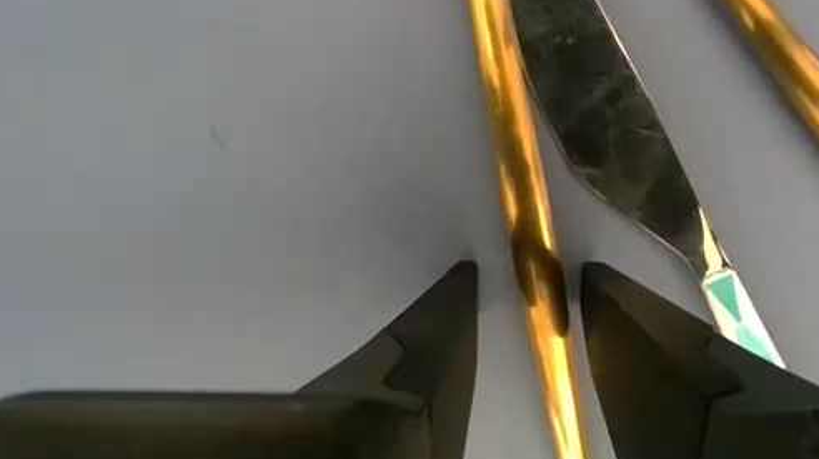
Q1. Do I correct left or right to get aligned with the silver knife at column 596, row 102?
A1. Right.

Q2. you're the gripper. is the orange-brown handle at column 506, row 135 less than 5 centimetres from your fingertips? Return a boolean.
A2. True

